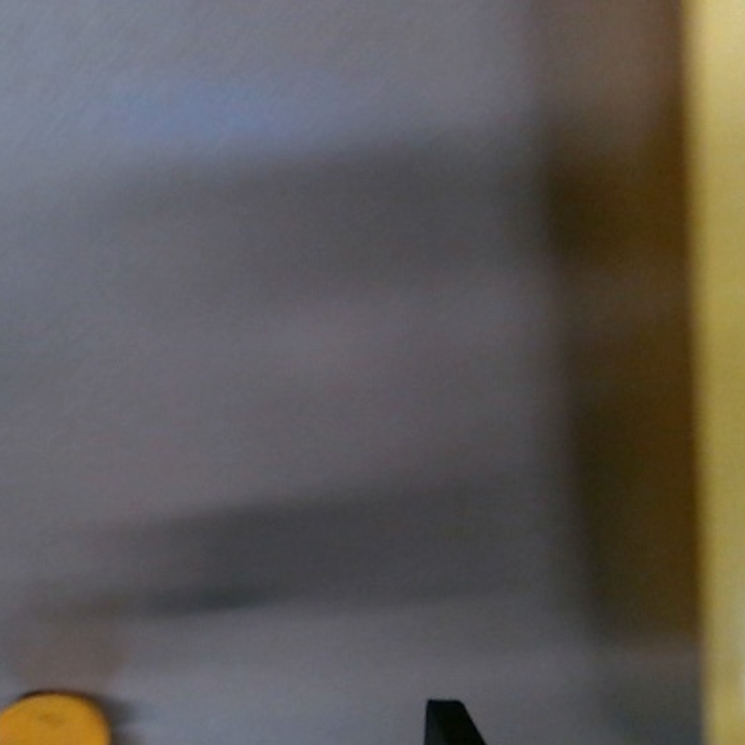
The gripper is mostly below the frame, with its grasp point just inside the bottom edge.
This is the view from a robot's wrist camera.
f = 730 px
Q: The round yellow-orange cap at pixel x=55, y=734 is to the right of the end effector, true? Format: JSON
A: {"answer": false}
Q: To aim straight at the round yellow-orange cap at pixel x=55, y=734, how far up or down in the tool frame should the gripper travel? Use centimeters. Format: JSON Positive means down.
A: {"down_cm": 3.0}
Q: How far is the round yellow-orange cap at pixel x=55, y=734 beyond where the jaws currently end, along the gripper axis? Use centimeters. Format: JSON
A: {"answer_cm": 5.0}
